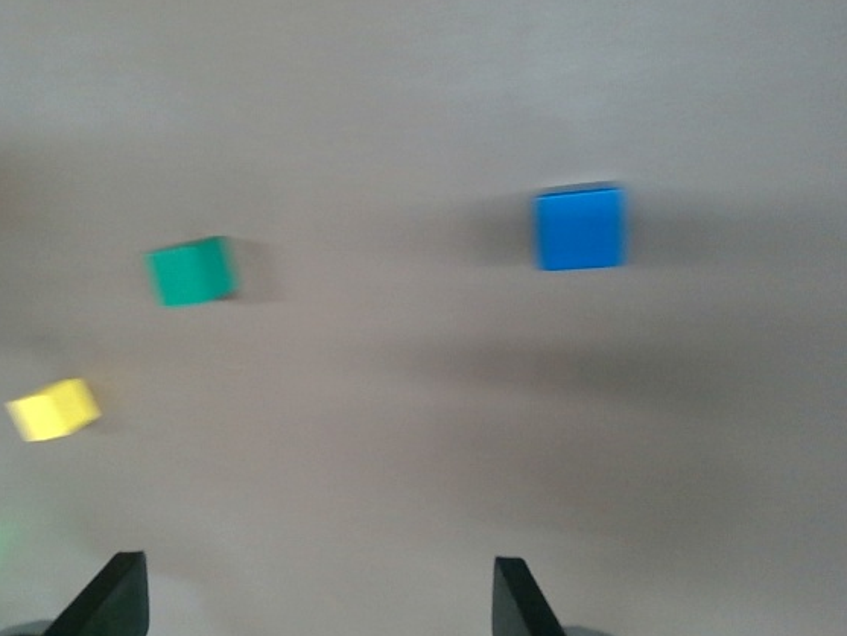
I'm curious how long the green block near x=193, y=271 is. Give it in mm.
71mm
Hey, how wide's the green block near x=193, y=271? Give it in mm.
49mm
Looking at this photo, is the blue block near x=581, y=222 or the green block near x=193, y=271 farther from where the picture was taken?
the green block
